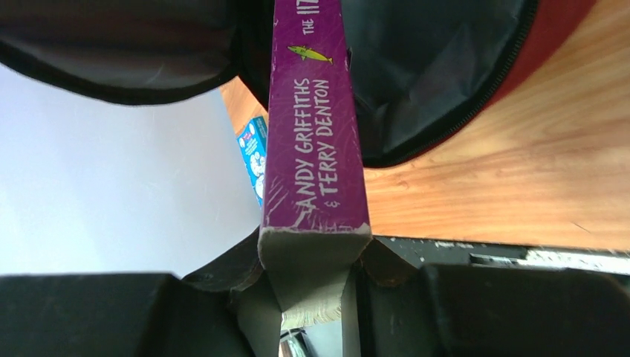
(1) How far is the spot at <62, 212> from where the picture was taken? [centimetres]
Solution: Approximately 74.3 centimetres.
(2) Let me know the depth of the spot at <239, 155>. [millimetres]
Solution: I'd estimate 908 millimetres.
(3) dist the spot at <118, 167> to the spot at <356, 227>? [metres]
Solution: It's about 0.886 metres.
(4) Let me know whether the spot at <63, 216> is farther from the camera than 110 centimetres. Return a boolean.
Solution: False
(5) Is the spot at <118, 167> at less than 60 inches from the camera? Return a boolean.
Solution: True
